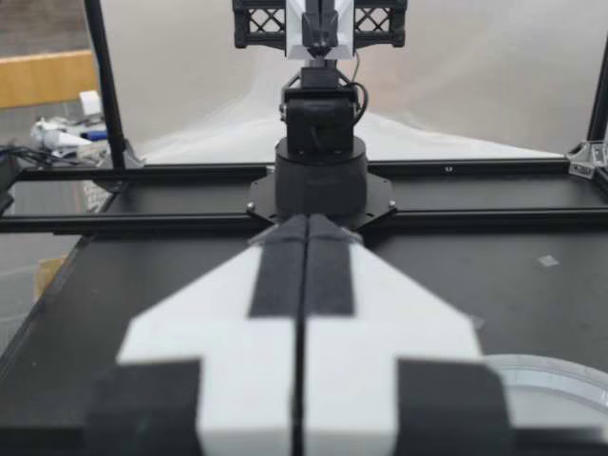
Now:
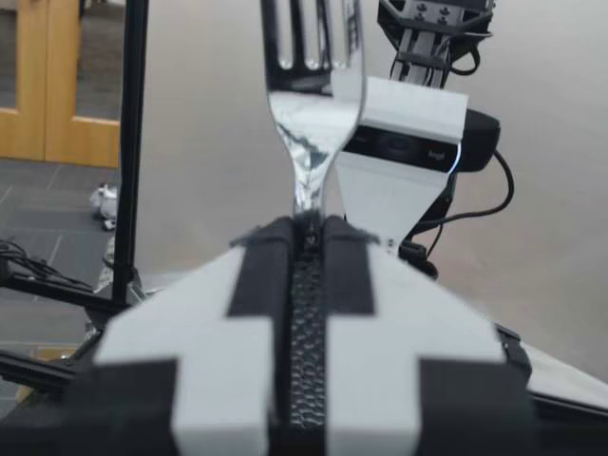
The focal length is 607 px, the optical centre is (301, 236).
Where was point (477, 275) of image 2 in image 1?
[399, 89]
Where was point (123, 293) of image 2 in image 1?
[122, 160]
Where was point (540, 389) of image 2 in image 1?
[460, 162]
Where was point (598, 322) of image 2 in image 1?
[497, 104]
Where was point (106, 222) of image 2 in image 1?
[54, 153]
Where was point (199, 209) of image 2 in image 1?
[165, 79]
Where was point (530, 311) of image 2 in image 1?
[445, 108]
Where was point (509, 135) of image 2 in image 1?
out of view
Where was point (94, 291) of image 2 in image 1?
[96, 165]
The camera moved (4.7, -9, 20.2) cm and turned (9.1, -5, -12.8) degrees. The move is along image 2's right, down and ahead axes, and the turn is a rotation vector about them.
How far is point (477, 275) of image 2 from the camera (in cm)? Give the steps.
In image 1: (399, 89)
Lens distortion: small
Corrected for the turn = (399, 89) rotated by (-9.1, 5, 12.8) degrees = (471, 216)
Shift in y = 216 − 275 = -59 px
Pixels from centre = 216 − 236 = -20 px
Depth = (focal length × move down − pixels from centre × move ahead) ÷ shift = (607 × (-9) − (-20) × 20.2) ÷ (-59) = (-5463 − (-404)) ÷ (-59) = -5059 ÷ (-59) = 85.7 cm
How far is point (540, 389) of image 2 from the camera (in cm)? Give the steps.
In image 1: (460, 162)
Lens distortion: small
Corrected for the turn = (460, 162) rotated by (-9.1, 5, 12.8) degrees = (519, 301)
Shift in y = 301 − 389 = -88 px
Pixels from centre = 301 − 236 = 65 px
Depth = (focal length × move down − pixels from centre × move ahead) ÷ shift = (607 × (-9) − 65 × 20.2) ÷ (-88) = (-5463 − 1313) ÷ (-88) = -6776 ÷ (-88) = 77.0 cm
